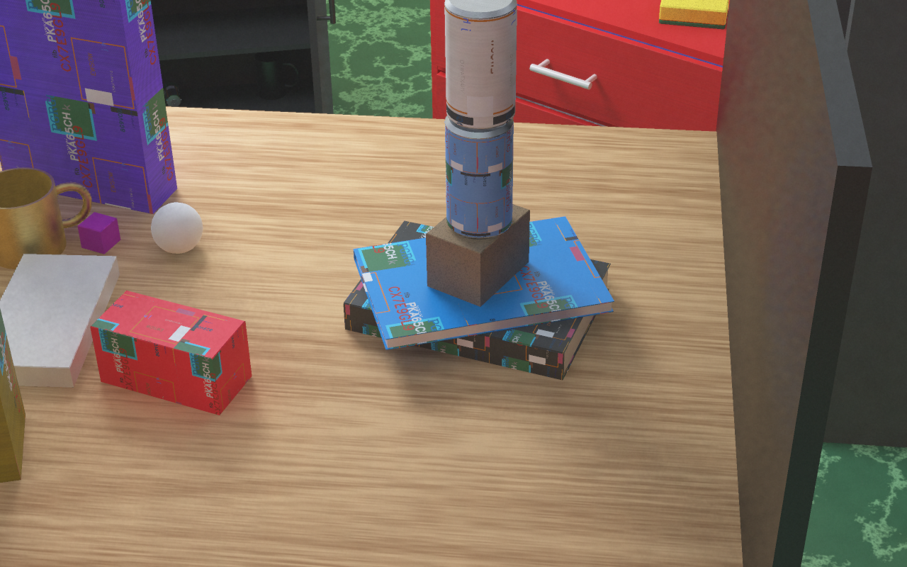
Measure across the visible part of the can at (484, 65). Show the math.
True size ≈ 6.4 cm
Edge pixels: (446, 65), (515, 65)
Apparent size = 515 − 446 = 69 px
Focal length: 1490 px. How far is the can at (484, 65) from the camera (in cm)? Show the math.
Depth = focal length × true size ÷ apparent size = 1490 × 6.4 ÷ 69 = 138.2 cm
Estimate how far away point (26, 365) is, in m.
1.467
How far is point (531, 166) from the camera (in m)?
1.806
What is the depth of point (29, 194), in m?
1.684
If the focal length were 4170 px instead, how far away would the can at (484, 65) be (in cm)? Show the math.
Depth = focal length × true size ÷ apparent size = 4170 × 6.4 ÷ 69 = 386.8 cm
